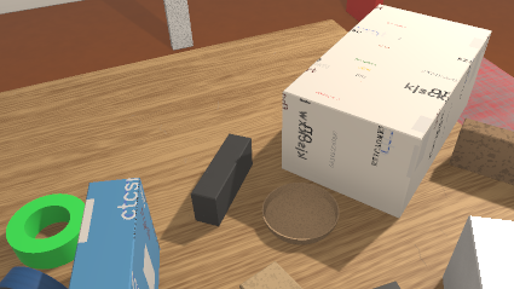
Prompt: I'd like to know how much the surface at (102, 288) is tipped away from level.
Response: 0 degrees

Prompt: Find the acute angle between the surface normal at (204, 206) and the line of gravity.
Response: 90 degrees

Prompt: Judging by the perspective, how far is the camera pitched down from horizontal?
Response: 40 degrees

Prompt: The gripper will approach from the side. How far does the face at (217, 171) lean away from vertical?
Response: 90 degrees

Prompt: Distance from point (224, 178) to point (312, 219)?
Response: 75mm

